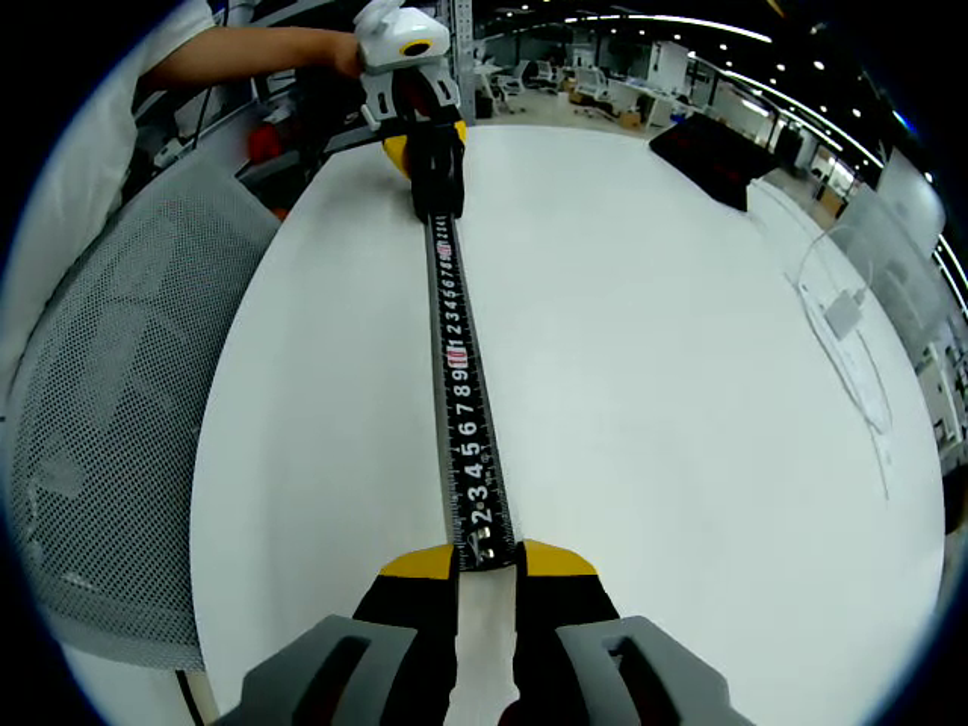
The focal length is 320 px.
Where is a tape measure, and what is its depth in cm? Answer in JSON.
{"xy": [481, 533], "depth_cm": 11.9}
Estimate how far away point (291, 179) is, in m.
0.90
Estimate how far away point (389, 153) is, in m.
0.25
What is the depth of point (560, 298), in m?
0.19
